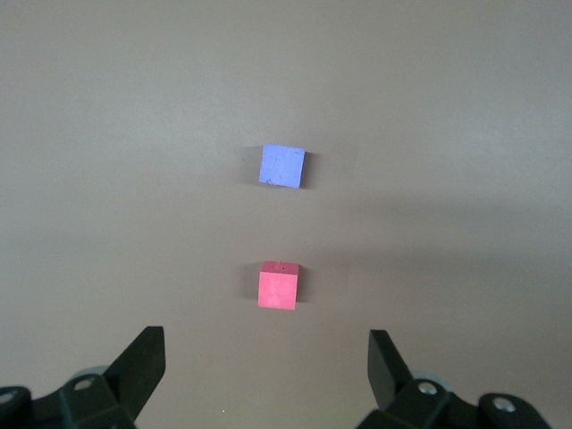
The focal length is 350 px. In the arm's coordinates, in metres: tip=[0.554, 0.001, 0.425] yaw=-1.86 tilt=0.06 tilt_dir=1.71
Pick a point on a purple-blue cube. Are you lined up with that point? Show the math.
Purple-blue cube: pixel (282, 166)
Spot straight below the gripper: (297, 226)
Offset right in the image ≈ -0.019 m
Offset up in the image ≈ 0.098 m
Image right, in the arm's axes = (cos(yaw), sin(yaw)) = (cos(-1.86), sin(-1.86)) = (-0.285, -0.958)
Image up, in the arm's axes = (-sin(yaw), cos(yaw)) = (0.958, -0.285)
Move = offset right × image right + offset up × image up = -0.019 × (-0.285, -0.958) + 0.098 × (0.958, -0.285) = (0.099, -0.010) m
Goal = tip + move = (0.554, 0.001) + (0.099, -0.010) = (0.653, -0.009) m
Length of the move = √(0.099² + (-0.010)²) = 0.100 m
Lined up (within 0.02 m)? 0.100 ≥ 0.02, so no
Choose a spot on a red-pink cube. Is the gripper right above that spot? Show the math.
Red-pink cube: pixel (277, 287)
Spot straight below the gripper: (297, 226)
Offset right in the image ≈ -0.030 m
Offset up in the image ≈ -0.090 m
Image right, in the arm's axes = (cos(yaw), sin(yaw)) = (cos(-1.86), sin(-1.86)) = (-0.285, -0.958)
Image up, in the arm's axes = (-sin(yaw), cos(yaw)) = (0.958, -0.285)
Move = offset right × image right + offset up × image up = -0.030 × (-0.285, -0.958) + (-0.090) × (0.958, -0.285) = (-0.078, 0.054) m
Goal = tip + move = (0.554, 0.001) + (-0.078, 0.054) = (0.476, 0.055) m
Length of the move = √((-0.078)² + 0.054²) = 0.095 m
Lined up (within 0.02 m)? 0.095 ≥ 0.02, so no
